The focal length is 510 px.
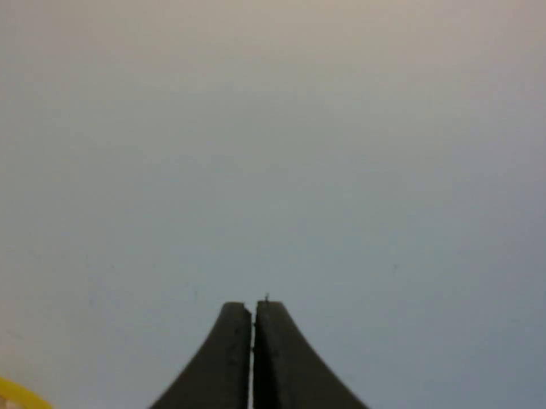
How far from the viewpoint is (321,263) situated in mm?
557

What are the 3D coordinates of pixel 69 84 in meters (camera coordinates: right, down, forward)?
(-0.194, -0.114, 0.484)

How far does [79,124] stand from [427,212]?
37.1cm

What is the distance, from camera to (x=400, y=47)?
52.8 centimetres

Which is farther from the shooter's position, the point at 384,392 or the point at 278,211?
the point at 384,392

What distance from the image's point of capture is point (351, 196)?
1.799 ft

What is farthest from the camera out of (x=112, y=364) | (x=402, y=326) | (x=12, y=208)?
(x=402, y=326)

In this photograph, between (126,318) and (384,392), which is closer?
(126,318)

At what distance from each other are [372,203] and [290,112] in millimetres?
131

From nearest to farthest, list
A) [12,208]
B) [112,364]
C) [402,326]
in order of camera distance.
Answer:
[12,208] < [112,364] < [402,326]

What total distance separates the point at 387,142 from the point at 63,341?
39.8cm

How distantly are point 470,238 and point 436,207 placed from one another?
55mm

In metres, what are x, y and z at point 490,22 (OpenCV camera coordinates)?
(0.220, -0.185, 0.539)

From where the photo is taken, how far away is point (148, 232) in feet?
1.708

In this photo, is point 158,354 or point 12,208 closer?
point 12,208

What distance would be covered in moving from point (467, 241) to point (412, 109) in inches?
6.32

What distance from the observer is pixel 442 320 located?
0.594 metres

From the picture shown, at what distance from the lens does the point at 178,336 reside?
0.546 meters

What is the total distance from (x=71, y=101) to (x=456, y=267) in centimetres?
44.3

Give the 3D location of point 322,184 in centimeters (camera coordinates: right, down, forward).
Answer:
(5.1, -2.1, 54.1)

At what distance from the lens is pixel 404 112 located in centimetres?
54.1

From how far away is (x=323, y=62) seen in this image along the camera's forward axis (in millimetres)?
518

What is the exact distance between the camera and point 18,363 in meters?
0.524
